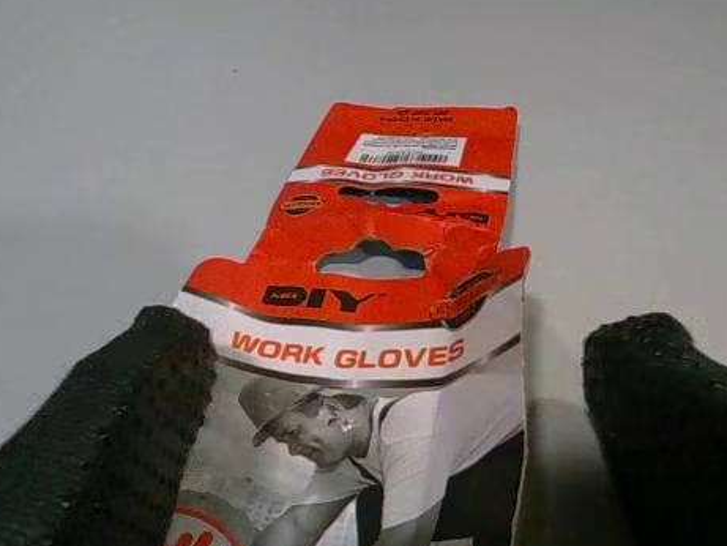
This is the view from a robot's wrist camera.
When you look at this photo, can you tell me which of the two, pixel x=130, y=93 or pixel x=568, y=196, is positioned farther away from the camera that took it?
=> pixel x=130, y=93
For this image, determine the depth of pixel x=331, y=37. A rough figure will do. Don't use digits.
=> two hundred three millimetres
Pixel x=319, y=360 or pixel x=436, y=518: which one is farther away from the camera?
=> pixel x=319, y=360
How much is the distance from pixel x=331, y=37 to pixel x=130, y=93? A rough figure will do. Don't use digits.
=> sixty-seven millimetres
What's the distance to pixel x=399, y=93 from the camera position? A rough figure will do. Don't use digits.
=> one hundred seventy-six millimetres
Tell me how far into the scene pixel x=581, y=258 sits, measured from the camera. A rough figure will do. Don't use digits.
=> one hundred twenty-nine millimetres
